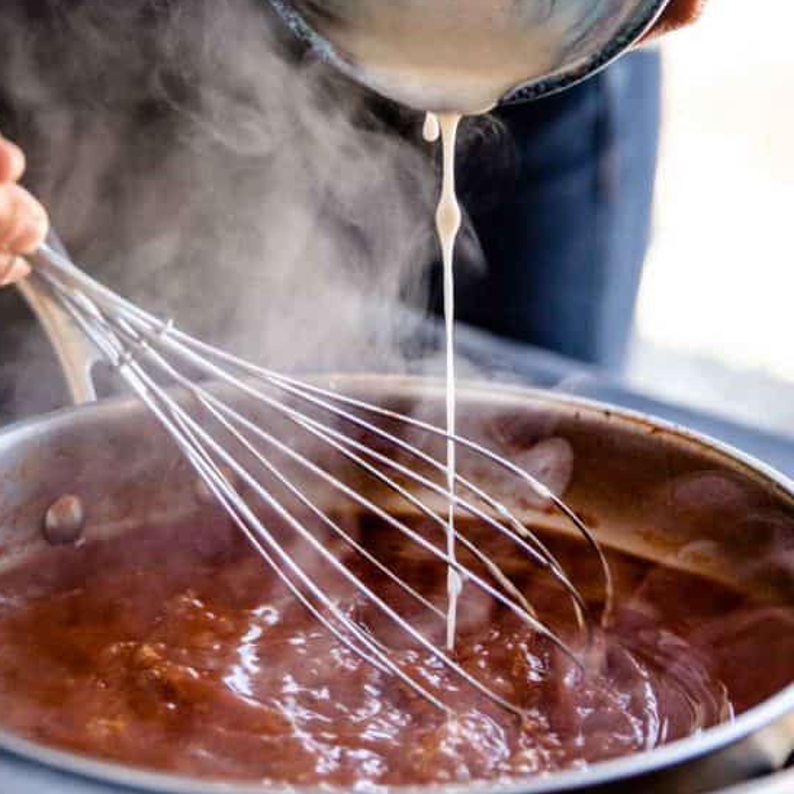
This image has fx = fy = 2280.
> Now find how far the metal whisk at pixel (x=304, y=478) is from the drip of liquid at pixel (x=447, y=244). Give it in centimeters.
Roughly 10.2 cm.
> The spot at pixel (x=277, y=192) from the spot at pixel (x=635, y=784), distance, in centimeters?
Roughly 42.4 cm.
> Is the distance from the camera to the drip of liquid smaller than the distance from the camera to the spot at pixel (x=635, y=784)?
No.
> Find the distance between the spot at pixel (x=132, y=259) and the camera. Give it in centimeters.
Roughly 82.4 cm.
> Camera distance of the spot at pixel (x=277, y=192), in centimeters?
Roughly 83.2 cm.
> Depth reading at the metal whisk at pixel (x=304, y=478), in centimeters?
Roughly 66.6 cm.
